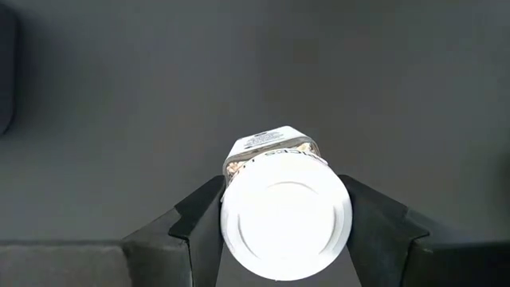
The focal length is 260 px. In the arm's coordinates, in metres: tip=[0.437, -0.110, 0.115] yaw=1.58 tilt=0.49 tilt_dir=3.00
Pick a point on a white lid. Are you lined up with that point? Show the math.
White lid: at (288, 210)
Where the gripper would land: (280, 191)
Offset right in the picture ≈ -0.002 m
Offset up in the picture ≈ -0.006 m
Picture right, in the arm's axes = (cos(yaw), sin(yaw)) = (cos(1.58), sin(1.58)) = (-0.009, 1.000)
Picture up, in the arm's axes = (-sin(yaw), cos(yaw)) = (-1.000, -0.009)
Move = offset right × picture right + offset up × picture up = -0.002 × (-0.009, 1.000) + (-0.006) × (-1.000, -0.009) = (0.006, -0.002) m
Target = tip + move = (0.437, -0.110) + (0.006, -0.002) = (0.443, -0.112) m
Length of the move = √(0.006² + (-0.002)²) = 0.006 m
Lined up (within 0.02 m)? 0.006 < 0.02, so yes
